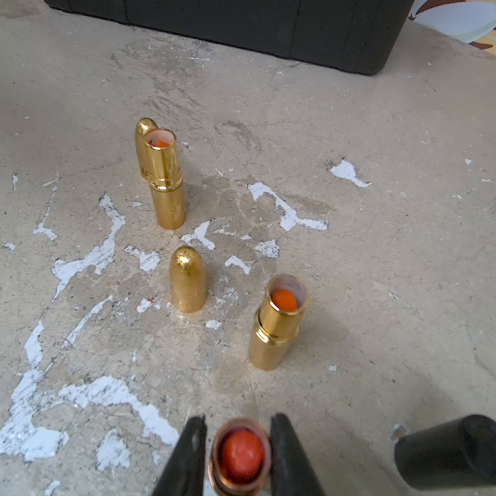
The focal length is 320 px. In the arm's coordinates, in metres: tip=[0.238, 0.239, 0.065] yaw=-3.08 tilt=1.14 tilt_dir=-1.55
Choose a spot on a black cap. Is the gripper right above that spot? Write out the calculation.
Black cap: pixel (456, 453)
Where the gripper would land: (236, 433)
Gap right in the image ≈ 0.078 m
Gap up in the image ≈ -0.001 m
Image right, in the arm's axes = (cos(yaw), sin(yaw)) = (cos(-3.08), sin(-3.08)) = (-0.998, -0.062)
Image up, in the arm's axes = (-sin(yaw), cos(yaw)) = (0.062, -0.998)
Move = gap right * image right + gap up * image up = 0.078 * (-0.998, -0.062) + (-0.001) * (0.062, -0.998) = (-0.078, -0.004) m
New position = tip + move = (0.238, 0.239) + (-0.078, -0.004) = (0.160, 0.235) m
Length of the move = sqrt((-0.078)^2 + (-0.004)^2) = 0.078 m
Lined up (within 0.02 m)? 0.078 >= 0.02, so no
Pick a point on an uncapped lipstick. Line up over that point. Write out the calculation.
Uncapped lipstick: pixel (239, 455)
Where the gripper would land: (236, 433)
Gap right in the image ≈ 0.000 m
Gap up in the image ≈ -0.006 m
Image right, in the arm's axes = (cos(yaw), sin(yaw)) = (cos(-3.08), sin(-3.08)) = (-0.998, -0.062)
Image up, in the arm's axes = (-sin(yaw), cos(yaw)) = (0.062, -0.998)
Move = gap right * image right + gap up * image up = 0.000 * (-0.998, -0.062) + (-0.006) * (0.062, -0.998) = (0.000, 0.006) m
New position = tip + move = (0.238, 0.239) + (0.000, 0.006) = (0.238, 0.245) m
Length of the move = sqrt(0.000^2 + 0.006^2) = 0.006 m
Lined up before moving (within 0.02 m)? 0.006 < 0.02, so yes
